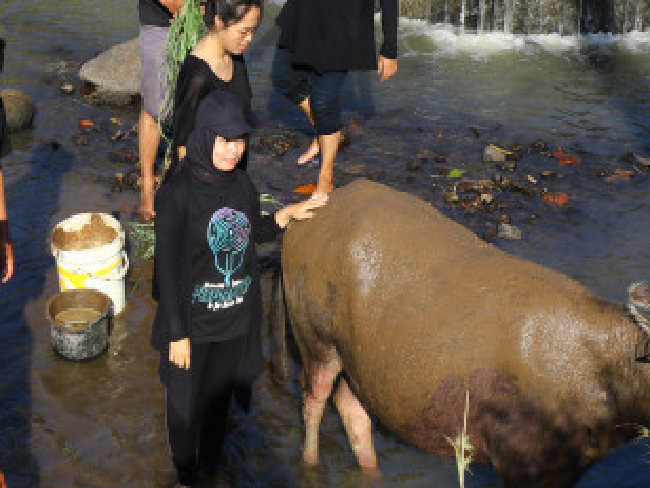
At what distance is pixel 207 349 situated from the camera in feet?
20.3

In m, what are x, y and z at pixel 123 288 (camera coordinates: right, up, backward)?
(-1.40, -0.31, -8.18)

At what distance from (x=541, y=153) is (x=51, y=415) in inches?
204

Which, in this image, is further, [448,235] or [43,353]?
[43,353]

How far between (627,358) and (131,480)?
9.50 feet

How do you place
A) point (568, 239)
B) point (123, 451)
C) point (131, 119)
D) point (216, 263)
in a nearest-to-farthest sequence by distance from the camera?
point (216, 263) < point (123, 451) < point (568, 239) < point (131, 119)

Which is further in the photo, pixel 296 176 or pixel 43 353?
pixel 296 176

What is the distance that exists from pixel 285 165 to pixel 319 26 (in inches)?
74.7

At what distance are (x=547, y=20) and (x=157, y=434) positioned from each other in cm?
750

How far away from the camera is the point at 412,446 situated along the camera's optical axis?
23.0 feet

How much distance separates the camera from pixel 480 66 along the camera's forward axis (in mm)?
12216

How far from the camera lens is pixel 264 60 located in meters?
12.2

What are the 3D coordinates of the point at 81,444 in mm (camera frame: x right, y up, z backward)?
(-1467, -1206, -7119)

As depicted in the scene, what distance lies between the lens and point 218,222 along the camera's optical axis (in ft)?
19.2

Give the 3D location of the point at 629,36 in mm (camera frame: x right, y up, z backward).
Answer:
(3297, 2238, -12894)

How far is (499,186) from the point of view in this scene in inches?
393

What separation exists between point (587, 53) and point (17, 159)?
19.8ft

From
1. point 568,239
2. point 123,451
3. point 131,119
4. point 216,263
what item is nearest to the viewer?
point 216,263

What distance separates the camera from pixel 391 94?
1160 centimetres

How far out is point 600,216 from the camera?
9.60 metres

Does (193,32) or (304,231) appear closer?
(304,231)

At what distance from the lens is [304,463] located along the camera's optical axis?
6.99m

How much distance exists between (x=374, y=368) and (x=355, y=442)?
827 mm
